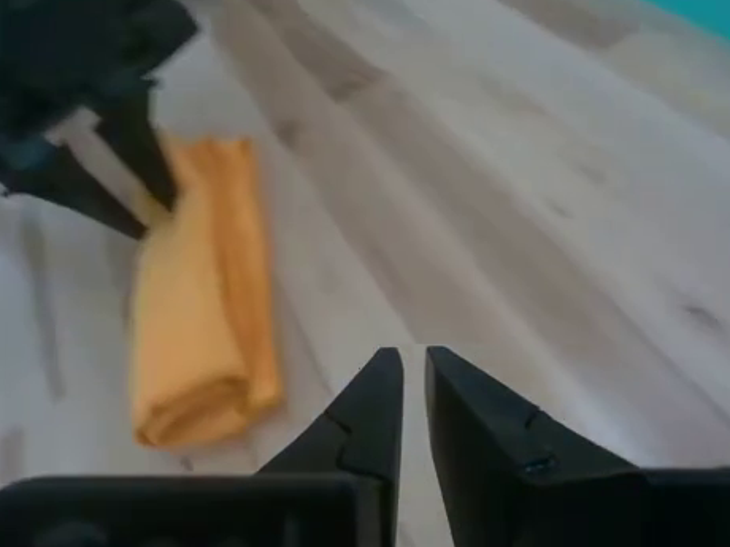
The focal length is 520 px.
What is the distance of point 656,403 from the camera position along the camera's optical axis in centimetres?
19.6

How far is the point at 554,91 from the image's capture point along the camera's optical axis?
0.956 feet

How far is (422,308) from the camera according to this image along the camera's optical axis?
24.5 cm

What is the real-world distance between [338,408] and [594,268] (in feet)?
0.622

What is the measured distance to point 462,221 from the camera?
0.265m

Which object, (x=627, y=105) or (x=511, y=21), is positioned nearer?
(x=627, y=105)

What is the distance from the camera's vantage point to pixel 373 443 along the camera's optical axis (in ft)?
0.215

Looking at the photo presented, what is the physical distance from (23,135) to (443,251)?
0.699 ft

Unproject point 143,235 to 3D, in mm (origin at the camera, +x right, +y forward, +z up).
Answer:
(-134, 309, 23)

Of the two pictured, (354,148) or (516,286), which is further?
(354,148)

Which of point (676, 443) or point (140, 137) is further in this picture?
point (140, 137)

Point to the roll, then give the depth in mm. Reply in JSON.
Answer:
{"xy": [205, 290], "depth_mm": 263}

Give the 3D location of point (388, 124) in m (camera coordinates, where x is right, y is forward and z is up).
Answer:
(0.014, 0.317, 0.091)

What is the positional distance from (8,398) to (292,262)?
183 millimetres

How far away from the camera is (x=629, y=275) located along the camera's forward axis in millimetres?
224

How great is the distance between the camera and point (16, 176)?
251mm

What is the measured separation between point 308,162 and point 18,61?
0.506ft

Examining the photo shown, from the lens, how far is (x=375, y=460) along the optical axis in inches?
2.43
